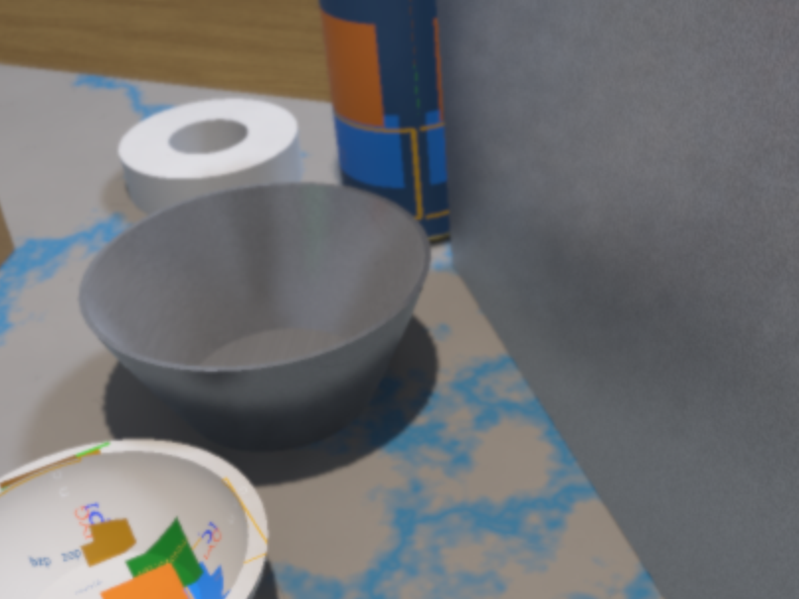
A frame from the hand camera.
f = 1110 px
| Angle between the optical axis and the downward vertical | 57 degrees |
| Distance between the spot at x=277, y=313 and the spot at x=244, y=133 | 124mm |
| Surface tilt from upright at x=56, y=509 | 35 degrees |
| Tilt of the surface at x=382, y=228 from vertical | 22 degrees |
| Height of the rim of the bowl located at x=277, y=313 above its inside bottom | 42mm |
